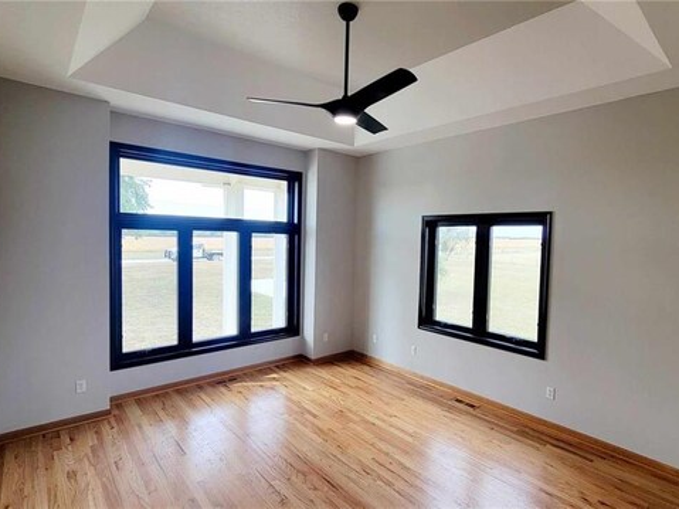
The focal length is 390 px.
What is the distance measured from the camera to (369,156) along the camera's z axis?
5.23 m

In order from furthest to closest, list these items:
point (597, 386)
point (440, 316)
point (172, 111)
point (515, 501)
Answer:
1. point (440, 316)
2. point (172, 111)
3. point (597, 386)
4. point (515, 501)

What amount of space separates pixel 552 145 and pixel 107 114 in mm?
3881

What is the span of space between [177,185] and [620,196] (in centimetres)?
414

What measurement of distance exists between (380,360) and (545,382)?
214 cm

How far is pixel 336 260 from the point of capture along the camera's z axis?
528cm

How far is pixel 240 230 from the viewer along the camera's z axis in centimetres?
473

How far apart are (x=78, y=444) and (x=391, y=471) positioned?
2.40 m

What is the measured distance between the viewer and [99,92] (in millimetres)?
3264

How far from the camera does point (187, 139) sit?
418 cm

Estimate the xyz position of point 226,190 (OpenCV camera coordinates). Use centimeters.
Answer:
(-129, -74, 462)

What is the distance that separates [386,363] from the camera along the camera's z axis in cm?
500

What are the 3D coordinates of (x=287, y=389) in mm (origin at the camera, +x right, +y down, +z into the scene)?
(-551, 1450, 4279)

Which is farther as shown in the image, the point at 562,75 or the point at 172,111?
the point at 172,111

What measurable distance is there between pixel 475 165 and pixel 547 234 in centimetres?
105

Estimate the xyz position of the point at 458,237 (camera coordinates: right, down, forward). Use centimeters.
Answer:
(133, -19, 426)

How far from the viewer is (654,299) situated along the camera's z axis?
278 cm

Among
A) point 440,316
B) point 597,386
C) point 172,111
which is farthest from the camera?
point 440,316

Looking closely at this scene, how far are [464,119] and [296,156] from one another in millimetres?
2257

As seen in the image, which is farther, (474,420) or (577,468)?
(474,420)

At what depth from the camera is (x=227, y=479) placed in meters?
2.71

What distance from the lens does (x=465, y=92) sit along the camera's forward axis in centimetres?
343

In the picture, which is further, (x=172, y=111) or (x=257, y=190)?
(x=257, y=190)
